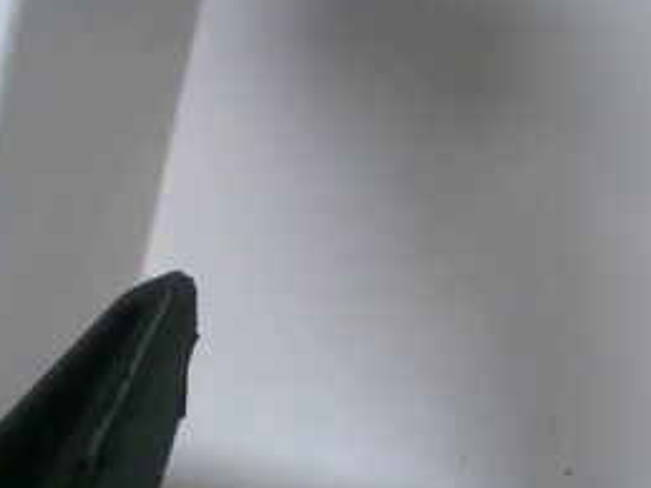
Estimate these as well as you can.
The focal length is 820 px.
- Distance (the spot at pixel (x=33, y=366), the spot at pixel (x=458, y=66)) (centimeters): 21
- greater camera distance (the spot at pixel (x=370, y=371), the spot at pixel (x=84, y=295)): spot at pixel (x=370, y=371)
- estimated 3D distance, the spot at pixel (x=370, y=371) to the spot at pixel (x=84, y=295) (centimeters): 12
